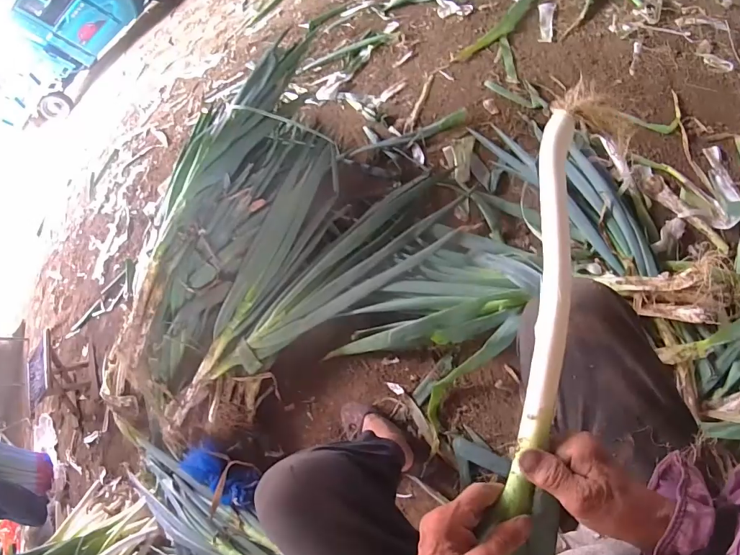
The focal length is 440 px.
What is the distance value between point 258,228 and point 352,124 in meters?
0.474

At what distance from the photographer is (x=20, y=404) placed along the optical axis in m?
2.177

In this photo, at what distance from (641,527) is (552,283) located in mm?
193

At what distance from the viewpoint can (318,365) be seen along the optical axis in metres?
1.002

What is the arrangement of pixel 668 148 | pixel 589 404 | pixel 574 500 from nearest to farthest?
pixel 574 500
pixel 589 404
pixel 668 148

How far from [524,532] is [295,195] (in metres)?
0.918

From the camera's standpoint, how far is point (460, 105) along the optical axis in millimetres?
1105

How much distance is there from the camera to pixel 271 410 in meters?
1.023

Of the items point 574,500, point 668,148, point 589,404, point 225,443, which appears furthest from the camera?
point 225,443

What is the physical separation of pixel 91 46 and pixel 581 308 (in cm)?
514.5

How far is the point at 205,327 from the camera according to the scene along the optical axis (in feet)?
3.499

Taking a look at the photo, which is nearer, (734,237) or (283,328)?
(734,237)

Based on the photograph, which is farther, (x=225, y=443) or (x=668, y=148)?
(x=225, y=443)

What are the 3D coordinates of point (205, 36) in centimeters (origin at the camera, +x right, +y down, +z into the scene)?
(-106.1, -164.2, 250.5)

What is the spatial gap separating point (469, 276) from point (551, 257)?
53.1 centimetres

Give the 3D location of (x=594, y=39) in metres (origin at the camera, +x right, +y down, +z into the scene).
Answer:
(0.611, -0.670, 0.979)

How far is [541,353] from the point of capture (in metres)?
0.307

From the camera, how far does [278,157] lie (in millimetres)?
1051

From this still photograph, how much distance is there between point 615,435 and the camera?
13.64 inches

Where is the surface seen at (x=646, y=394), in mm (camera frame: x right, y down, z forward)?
(249, 97, 330)

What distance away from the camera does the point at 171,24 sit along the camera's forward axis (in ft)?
10.449

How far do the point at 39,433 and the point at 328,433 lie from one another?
1.871 metres
